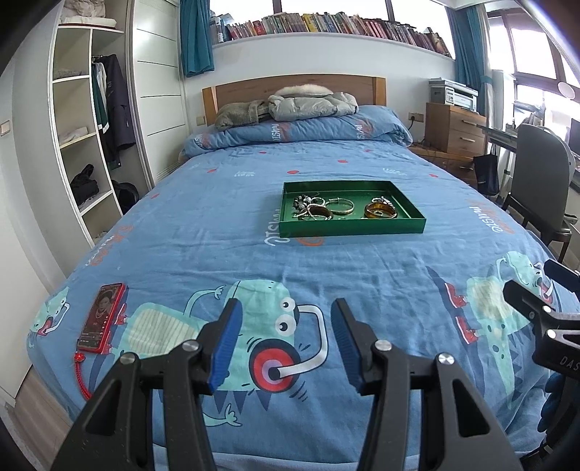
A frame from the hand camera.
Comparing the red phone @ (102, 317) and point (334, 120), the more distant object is point (334, 120).
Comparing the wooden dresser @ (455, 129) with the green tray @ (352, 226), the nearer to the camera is the green tray.
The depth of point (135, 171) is 125.5 centimetres.
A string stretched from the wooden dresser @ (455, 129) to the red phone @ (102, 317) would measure 225.1 centimetres.
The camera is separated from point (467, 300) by 25.3 centimetres.
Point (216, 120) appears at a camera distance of 125.7 centimetres.
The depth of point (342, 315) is 10.1 centimetres.
